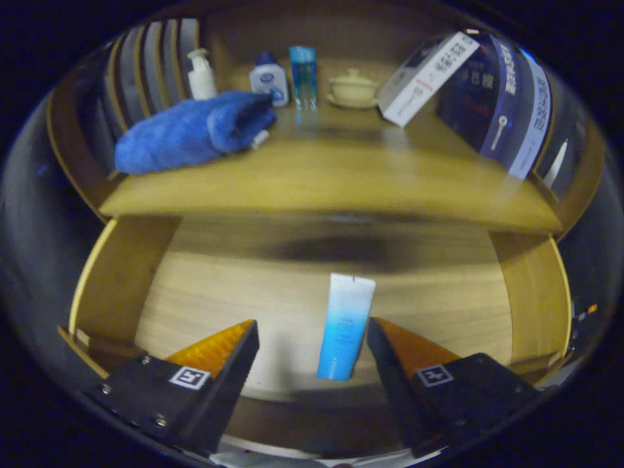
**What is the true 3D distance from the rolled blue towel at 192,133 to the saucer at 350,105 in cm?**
24.2 centimetres

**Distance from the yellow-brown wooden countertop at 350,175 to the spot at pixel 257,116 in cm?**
13.7 centimetres

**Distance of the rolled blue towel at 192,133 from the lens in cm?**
14.8 centimetres

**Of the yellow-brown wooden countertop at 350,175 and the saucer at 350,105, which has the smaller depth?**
the yellow-brown wooden countertop

